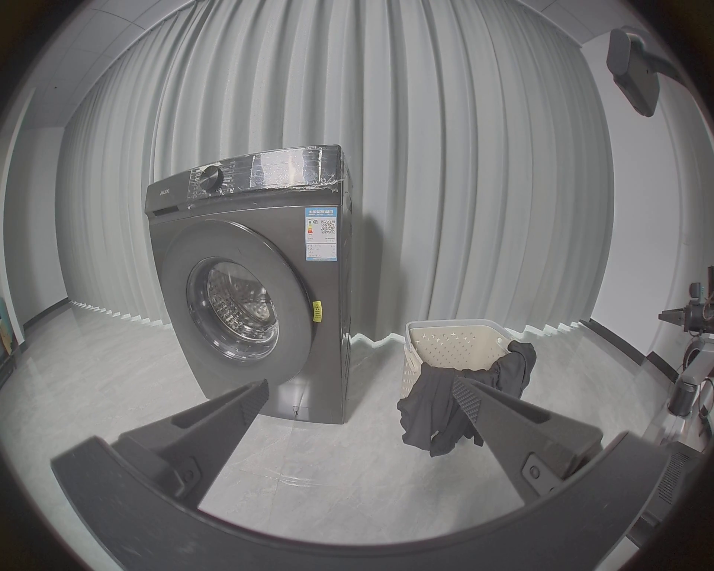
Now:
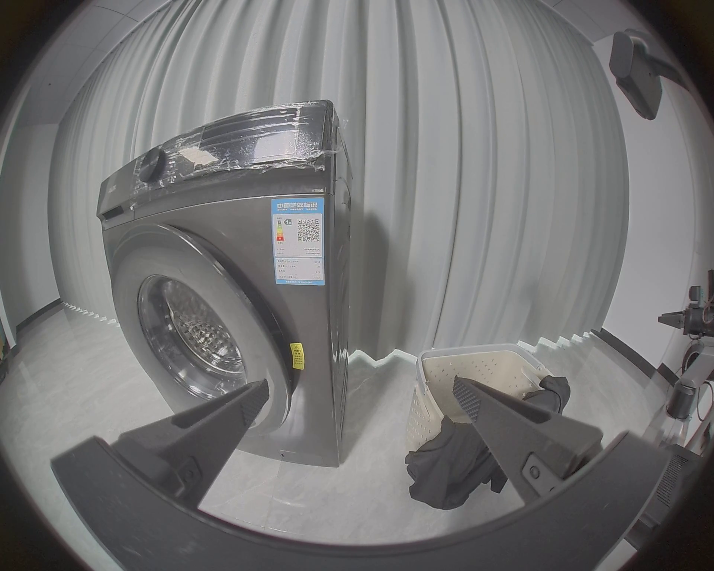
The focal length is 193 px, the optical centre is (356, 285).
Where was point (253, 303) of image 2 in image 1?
[292, 272]
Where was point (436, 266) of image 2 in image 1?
[424, 258]
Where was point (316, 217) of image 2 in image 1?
[332, 219]
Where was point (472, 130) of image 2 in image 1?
[455, 141]
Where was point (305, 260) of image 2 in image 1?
[326, 245]
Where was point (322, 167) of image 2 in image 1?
[336, 190]
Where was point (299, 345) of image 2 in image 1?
[319, 302]
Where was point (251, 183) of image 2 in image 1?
[291, 197]
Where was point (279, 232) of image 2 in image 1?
[309, 227]
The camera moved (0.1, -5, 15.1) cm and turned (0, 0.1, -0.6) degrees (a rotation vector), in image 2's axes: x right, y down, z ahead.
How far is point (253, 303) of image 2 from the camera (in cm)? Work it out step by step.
Same point in image 1: (292, 272)
Lens distortion: too large to triangulate
Depth by eye: about 22.6 cm
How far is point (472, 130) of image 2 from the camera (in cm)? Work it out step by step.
Same point in image 1: (455, 141)
Lens distortion: too large to triangulate
Depth by eye: about 60.9 cm
